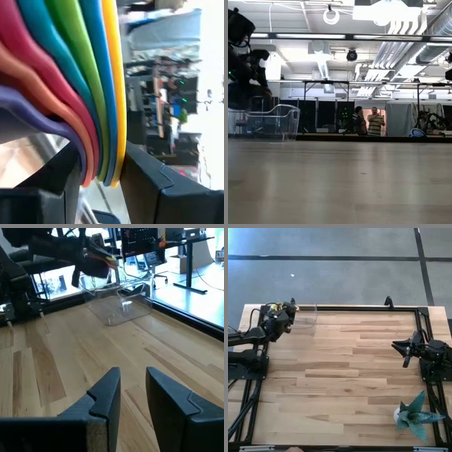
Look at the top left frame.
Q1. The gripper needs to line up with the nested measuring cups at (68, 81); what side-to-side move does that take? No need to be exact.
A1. Left 15mm.

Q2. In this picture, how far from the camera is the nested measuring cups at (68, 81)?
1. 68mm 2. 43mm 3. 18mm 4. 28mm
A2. 1

